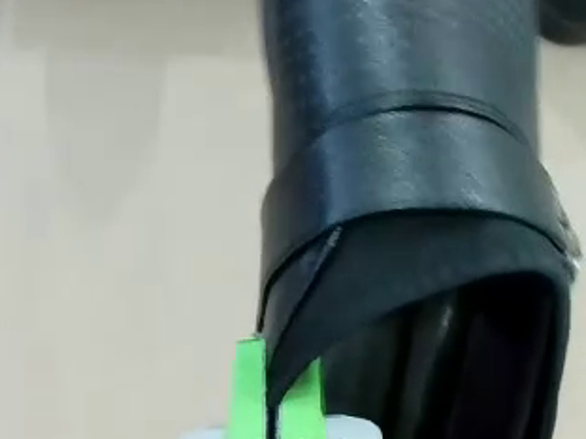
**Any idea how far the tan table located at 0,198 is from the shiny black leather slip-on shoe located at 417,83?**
About 13.4 in.

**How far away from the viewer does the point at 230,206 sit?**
About 16.0 in.

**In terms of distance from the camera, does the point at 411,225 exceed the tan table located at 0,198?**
No.

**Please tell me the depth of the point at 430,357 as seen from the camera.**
About 5.8 in.

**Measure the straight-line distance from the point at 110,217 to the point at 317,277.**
About 11.9 in.

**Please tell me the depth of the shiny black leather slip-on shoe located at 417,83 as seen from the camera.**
About 5.2 in.

